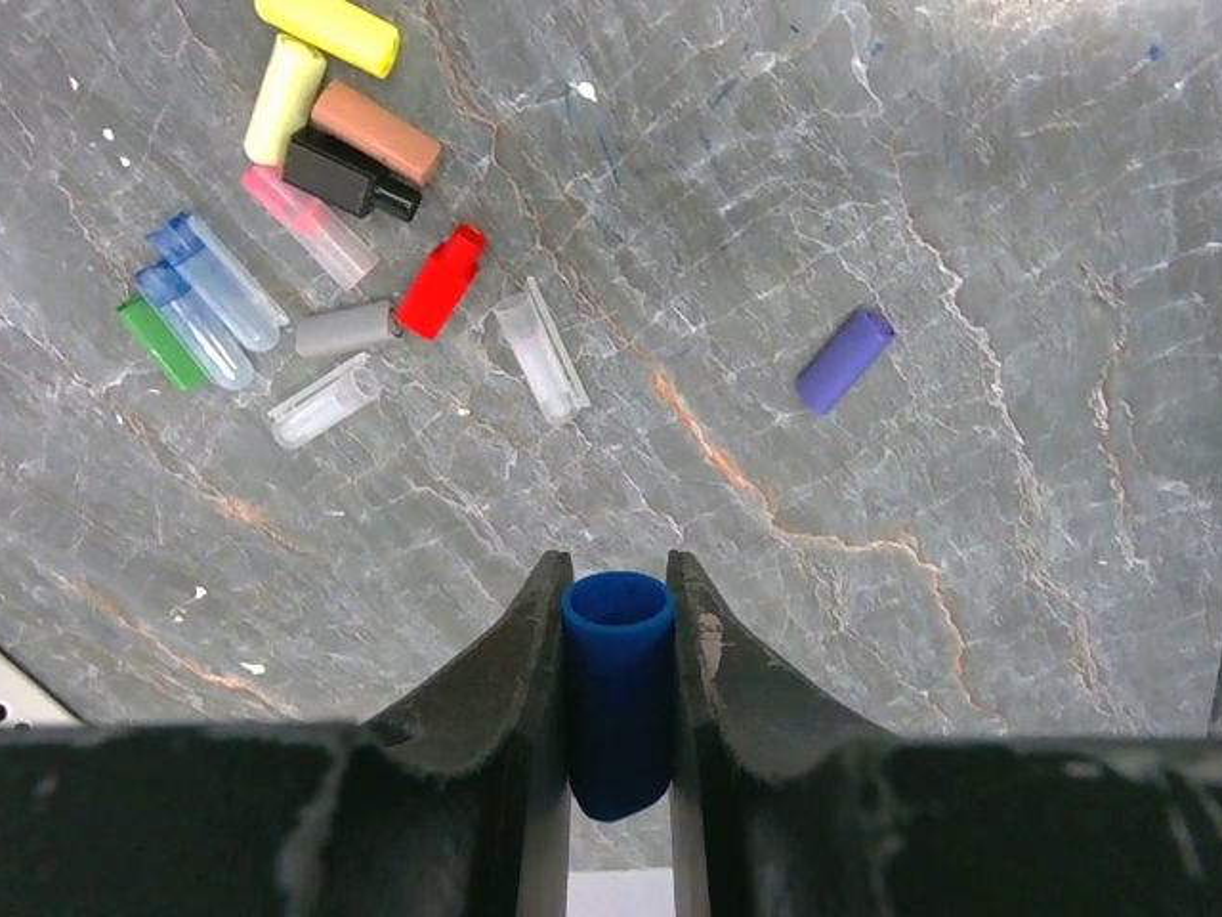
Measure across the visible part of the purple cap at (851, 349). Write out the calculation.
Actual size: about 3.3 cm
Opposite edges: (804, 405), (882, 313)
Apparent size = sqrt((882 - 804)^2 + (405 - 313)^2) = 121 px
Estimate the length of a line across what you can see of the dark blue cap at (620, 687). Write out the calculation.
Actual size: about 3.5 cm
Opposite edges: (617, 571), (624, 816)
Apparent size = sqrt((624 - 617)^2 + (816 - 571)^2) = 245 px
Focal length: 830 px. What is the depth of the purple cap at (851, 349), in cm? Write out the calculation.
Distance = focal length * actual size / apparent size = 830 * 3.3 / 121 = 22.6 cm
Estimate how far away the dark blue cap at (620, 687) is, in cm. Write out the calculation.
Distance = focal length * actual size / apparent size = 830 * 3.5 / 245 = 11.9 cm
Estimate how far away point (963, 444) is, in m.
0.25
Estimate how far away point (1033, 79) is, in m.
0.19
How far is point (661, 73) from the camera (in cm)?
19.6
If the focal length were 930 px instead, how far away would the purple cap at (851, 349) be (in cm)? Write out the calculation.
Distance = focal length * actual size / apparent size = 930 * 3.3 / 121 = 25.4 cm
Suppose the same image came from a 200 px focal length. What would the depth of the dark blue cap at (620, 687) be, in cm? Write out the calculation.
Distance = focal length * actual size / apparent size = 200 * 3.5 / 245 = 2.9 cm
